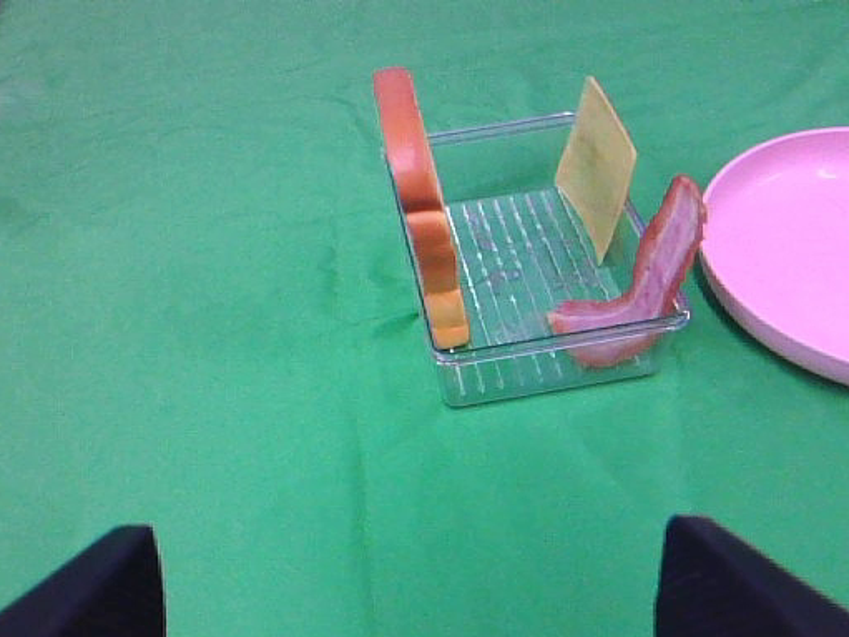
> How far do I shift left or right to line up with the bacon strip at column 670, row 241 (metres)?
0.141 metres right
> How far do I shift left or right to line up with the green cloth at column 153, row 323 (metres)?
0.151 metres left
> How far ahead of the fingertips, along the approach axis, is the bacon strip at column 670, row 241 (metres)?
roughly 0.317 metres
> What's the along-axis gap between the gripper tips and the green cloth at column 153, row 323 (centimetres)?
roughly 38.2 centimetres
